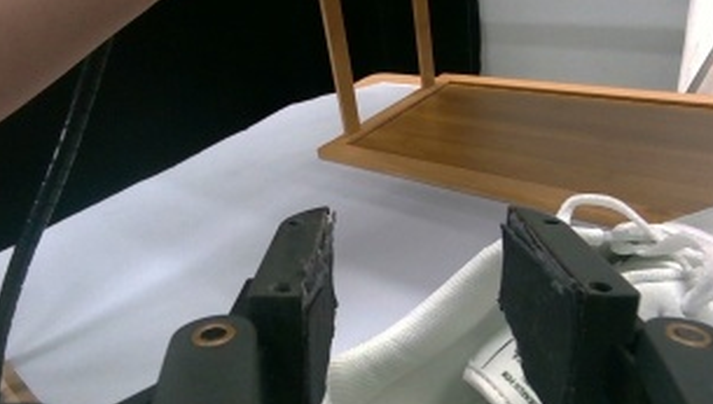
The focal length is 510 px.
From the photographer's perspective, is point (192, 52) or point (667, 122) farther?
point (192, 52)

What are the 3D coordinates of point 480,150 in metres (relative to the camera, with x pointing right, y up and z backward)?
(0.111, 0.045, -0.450)

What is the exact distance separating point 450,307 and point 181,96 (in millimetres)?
1268

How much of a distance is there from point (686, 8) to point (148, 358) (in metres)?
1.828

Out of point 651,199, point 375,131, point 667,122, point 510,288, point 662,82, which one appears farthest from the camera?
point 662,82

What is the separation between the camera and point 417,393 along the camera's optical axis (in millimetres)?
192

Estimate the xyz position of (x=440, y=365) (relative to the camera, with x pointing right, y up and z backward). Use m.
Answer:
(0.032, -0.062, -0.189)

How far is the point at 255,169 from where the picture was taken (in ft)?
1.669

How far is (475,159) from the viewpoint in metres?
0.438

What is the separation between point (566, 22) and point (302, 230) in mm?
1962

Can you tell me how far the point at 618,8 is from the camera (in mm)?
1666

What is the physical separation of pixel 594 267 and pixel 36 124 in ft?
4.187

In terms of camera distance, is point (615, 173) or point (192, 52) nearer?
point (615, 173)

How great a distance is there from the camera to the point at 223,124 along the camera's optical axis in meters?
1.416

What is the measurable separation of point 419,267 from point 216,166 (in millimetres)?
284

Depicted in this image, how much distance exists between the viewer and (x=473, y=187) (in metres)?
0.396

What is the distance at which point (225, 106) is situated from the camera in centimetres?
140.5

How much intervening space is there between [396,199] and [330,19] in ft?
0.599

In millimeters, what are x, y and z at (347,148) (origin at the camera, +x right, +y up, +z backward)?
(-9, 52, -496)

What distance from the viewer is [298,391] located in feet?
0.251

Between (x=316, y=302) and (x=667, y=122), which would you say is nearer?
(x=316, y=302)

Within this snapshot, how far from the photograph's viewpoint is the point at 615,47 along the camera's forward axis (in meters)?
1.729

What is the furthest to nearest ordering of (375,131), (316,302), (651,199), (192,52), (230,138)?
(192,52), (230,138), (375,131), (651,199), (316,302)
